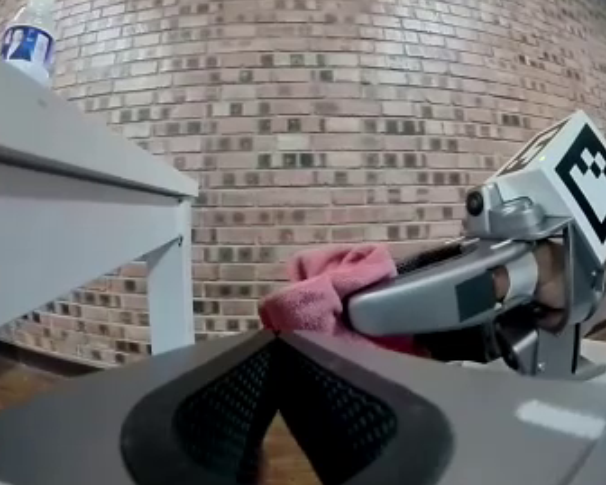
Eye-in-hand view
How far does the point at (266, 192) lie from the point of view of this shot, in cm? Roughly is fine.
87
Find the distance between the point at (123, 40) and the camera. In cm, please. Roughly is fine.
73
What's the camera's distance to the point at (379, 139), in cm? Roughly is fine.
89
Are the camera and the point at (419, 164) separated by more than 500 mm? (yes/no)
Yes
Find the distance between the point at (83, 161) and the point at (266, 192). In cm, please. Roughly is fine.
80
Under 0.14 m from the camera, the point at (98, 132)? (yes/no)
Yes
